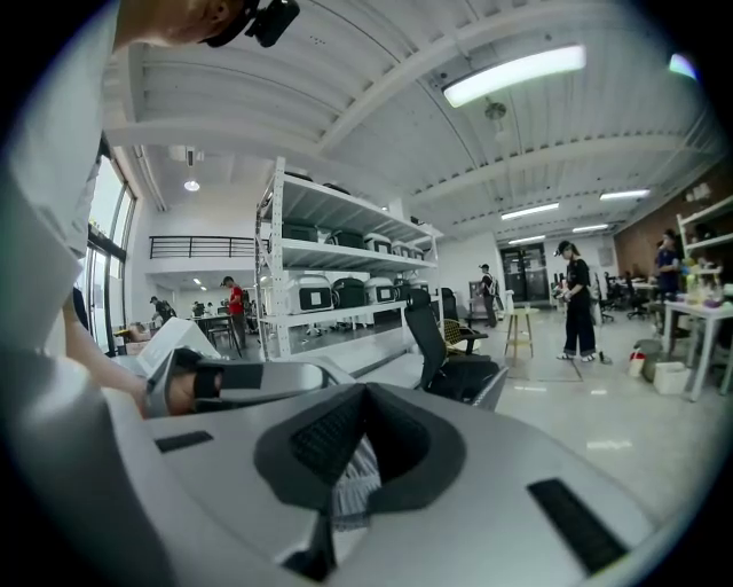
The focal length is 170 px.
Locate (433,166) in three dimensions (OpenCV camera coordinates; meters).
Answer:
(0.960, -1.904, 2.115)

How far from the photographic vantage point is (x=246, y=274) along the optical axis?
5.535 meters

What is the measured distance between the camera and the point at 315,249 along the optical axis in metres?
0.999

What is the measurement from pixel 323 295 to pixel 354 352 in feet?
1.843

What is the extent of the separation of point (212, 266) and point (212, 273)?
40.3cm

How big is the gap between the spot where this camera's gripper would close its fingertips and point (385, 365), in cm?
220.6

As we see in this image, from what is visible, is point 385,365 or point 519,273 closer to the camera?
point 385,365

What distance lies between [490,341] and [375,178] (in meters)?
3.460

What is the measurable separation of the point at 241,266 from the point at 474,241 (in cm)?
778.6

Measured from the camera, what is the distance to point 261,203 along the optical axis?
1.147m

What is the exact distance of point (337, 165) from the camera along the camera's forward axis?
5.847 ft

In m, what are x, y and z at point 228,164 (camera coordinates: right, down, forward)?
(-3.713, -3.501, 3.182)

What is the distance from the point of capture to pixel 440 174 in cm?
229.4

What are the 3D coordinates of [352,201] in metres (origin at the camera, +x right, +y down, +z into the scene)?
(-0.123, -0.729, 1.230)

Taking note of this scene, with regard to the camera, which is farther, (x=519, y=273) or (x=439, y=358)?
(x=519, y=273)

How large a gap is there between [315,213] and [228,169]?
4770 mm

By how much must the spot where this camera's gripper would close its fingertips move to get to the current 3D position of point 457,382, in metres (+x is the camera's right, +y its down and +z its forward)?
(0.547, 0.468, 0.812)

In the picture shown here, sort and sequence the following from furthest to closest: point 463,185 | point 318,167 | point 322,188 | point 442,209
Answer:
point 442,209
point 463,185
point 318,167
point 322,188

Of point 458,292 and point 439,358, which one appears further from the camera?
point 458,292

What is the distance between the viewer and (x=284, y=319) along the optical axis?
82.6 cm

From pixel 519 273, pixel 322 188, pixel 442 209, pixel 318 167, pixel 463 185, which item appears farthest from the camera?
pixel 519 273

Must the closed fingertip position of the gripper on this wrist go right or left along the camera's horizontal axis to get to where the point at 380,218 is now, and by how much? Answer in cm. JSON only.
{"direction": "right", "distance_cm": 12.8}

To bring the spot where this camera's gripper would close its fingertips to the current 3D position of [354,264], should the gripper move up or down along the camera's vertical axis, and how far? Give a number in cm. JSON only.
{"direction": "up", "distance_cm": 35.9}

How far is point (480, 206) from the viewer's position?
319.3 cm

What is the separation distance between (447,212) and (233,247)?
6.948 m

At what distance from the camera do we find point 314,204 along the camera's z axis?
1225mm

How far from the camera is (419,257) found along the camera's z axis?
213.8 centimetres
